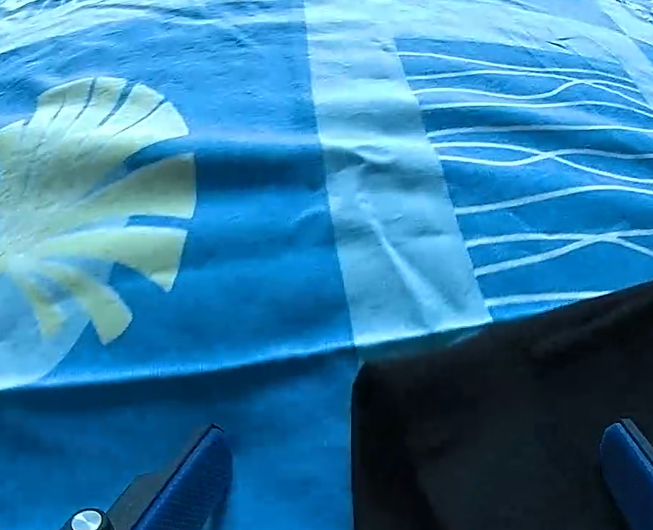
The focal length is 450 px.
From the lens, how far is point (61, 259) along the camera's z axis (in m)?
0.129

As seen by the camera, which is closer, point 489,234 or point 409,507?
point 409,507

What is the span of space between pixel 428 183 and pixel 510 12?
16.0 cm

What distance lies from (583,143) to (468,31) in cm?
8.6

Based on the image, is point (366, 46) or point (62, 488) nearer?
point (62, 488)

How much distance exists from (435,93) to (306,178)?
0.070 meters

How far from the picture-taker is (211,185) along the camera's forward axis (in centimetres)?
14.4

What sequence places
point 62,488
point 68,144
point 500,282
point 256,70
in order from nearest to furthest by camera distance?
point 62,488
point 500,282
point 68,144
point 256,70

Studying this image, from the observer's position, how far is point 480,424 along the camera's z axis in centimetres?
10.5

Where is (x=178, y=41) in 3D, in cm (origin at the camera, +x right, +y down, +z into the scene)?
(-7.2, -10.3, 18.5)

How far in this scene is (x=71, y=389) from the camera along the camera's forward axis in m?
0.110

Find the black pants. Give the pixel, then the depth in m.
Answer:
[601, 411], 0.106 m

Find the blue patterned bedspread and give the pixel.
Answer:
(269, 190)

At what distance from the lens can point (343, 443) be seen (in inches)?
4.20

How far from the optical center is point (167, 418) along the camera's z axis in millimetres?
108

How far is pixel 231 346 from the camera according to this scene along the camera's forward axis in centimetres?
11.8

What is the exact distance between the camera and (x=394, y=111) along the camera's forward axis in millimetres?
165

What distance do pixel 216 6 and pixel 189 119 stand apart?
89 mm

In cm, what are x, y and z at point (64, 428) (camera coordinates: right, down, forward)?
(-7.5, 4.2, 10.4)
